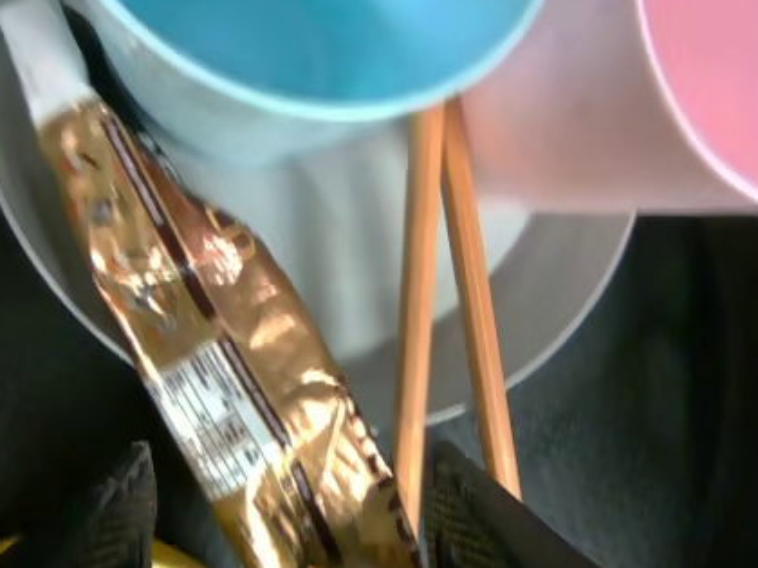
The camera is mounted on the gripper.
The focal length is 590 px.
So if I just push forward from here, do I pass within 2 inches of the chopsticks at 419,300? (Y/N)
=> Y
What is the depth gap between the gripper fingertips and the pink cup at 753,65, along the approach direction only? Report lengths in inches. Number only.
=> 2.5
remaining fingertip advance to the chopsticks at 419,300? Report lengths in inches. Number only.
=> 2.2
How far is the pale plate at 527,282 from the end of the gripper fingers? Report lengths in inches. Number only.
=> 4.5
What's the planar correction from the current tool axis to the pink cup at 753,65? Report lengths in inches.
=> 4.0 right, 2.2 up
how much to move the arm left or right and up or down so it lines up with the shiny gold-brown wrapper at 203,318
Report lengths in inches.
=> 0.7 left, 0.5 up
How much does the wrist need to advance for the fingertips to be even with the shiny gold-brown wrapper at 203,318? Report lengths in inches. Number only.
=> 1.1
